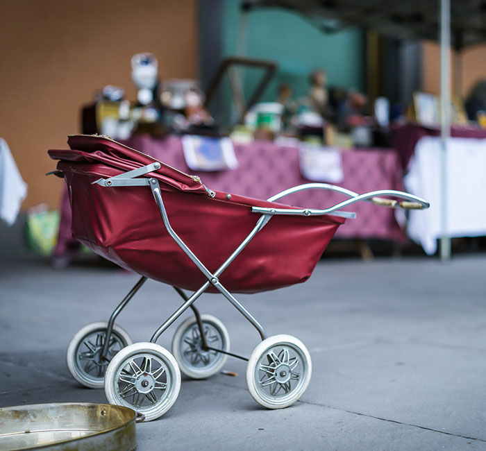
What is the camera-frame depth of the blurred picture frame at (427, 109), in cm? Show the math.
Edge pixels: (426, 92), (426, 126)
Real size parallel to the image plane ≈ 32.9 cm
Size in the image = 126 - 92 = 34 px
Focal length ≈ 680 px
Distance from the camera = focal length × real size / size in the image = 680 × 32.9 / 34 = 658.0 cm
